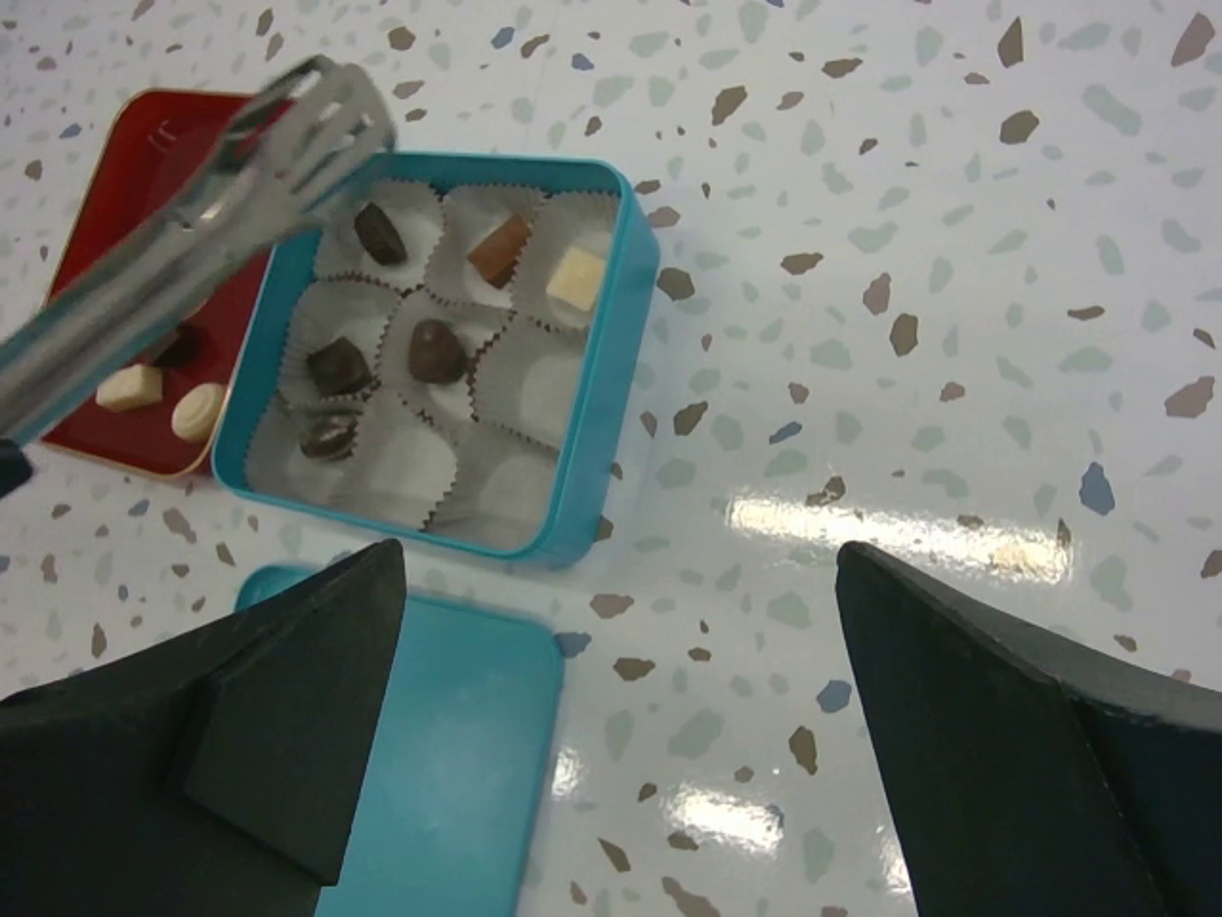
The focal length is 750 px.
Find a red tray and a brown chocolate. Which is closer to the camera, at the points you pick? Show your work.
Red tray: at (163, 134), depth ≈ 49.7 cm
Brown chocolate: at (493, 256), depth ≈ 38.8 cm
Compare the depths: 38.8 < 49.7
Closer: brown chocolate
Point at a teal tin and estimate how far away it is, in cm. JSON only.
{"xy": [562, 539], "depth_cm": 32.5}
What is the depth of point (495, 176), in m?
0.376
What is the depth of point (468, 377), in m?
0.362
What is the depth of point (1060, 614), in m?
0.303
